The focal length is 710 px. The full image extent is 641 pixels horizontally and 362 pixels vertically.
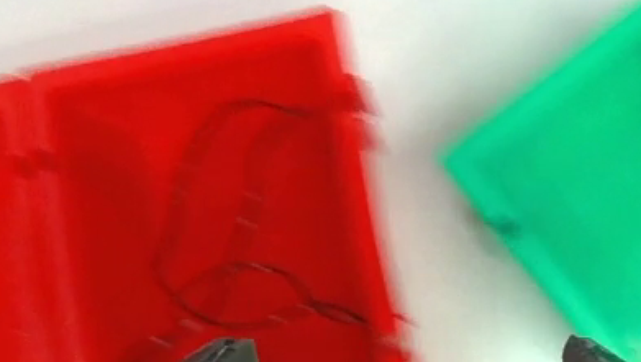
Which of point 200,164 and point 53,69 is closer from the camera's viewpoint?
point 53,69

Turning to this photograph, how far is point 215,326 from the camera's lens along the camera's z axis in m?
0.328

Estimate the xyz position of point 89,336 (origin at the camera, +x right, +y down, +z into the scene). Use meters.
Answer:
(-0.082, 0.057, 0.264)

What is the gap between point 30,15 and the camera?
375mm

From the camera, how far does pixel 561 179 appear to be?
0.308 meters

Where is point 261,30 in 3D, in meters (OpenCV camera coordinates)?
(-0.020, -0.053, 0.267)

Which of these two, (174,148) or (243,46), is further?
(174,148)

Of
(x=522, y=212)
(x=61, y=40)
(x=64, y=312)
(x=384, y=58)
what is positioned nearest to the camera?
(x=64, y=312)

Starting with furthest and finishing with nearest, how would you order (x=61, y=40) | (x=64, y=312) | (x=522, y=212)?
(x=61, y=40), (x=522, y=212), (x=64, y=312)

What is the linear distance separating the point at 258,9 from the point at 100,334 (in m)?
0.168

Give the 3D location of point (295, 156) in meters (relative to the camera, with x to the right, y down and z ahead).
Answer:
(-0.010, -0.011, 0.336)

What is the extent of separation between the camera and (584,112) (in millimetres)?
310

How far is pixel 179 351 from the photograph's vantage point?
325 mm

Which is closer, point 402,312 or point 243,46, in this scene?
point 243,46

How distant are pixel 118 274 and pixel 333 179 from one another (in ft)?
0.330

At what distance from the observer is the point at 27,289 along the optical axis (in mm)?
346

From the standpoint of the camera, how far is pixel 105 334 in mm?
278

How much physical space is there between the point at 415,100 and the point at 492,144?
93mm

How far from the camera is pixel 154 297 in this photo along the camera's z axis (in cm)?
32.5

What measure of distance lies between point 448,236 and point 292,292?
75 mm

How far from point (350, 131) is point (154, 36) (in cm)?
14.7

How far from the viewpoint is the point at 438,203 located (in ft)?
1.053

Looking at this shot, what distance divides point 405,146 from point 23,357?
20.2 cm
